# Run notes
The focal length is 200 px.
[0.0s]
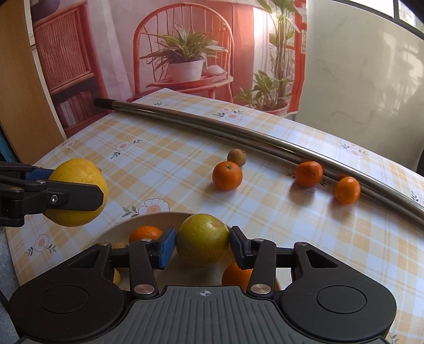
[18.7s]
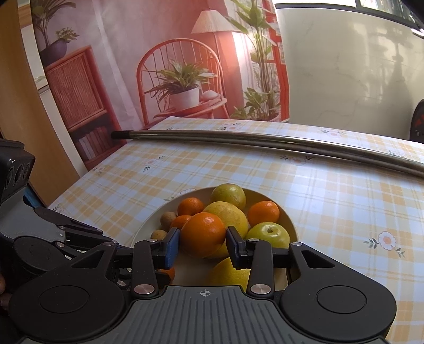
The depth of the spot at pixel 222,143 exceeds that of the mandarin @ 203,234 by 31.2cm.
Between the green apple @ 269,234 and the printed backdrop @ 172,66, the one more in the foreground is the green apple.
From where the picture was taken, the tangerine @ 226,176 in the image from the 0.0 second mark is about 23.6cm away.
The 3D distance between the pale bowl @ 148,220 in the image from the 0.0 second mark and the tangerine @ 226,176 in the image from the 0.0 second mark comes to 10.4cm.
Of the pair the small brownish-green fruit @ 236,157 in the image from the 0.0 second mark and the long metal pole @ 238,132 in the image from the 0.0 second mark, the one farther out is the long metal pole.
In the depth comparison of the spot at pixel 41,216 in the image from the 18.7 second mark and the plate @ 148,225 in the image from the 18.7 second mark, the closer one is the spot at pixel 41,216 in the image from the 18.7 second mark.
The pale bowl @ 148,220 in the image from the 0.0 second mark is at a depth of 19.6cm.
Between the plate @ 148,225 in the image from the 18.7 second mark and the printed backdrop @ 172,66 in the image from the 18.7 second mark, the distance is 73.6cm.
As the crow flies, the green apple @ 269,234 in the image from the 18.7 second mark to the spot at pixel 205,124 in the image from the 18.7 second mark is 46.8cm.
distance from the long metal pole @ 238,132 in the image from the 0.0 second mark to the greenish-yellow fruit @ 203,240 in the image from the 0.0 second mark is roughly 22.7cm
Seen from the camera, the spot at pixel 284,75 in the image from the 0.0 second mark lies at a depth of 86.2cm.
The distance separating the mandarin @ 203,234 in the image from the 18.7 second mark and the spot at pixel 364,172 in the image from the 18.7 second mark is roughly 32.0cm.
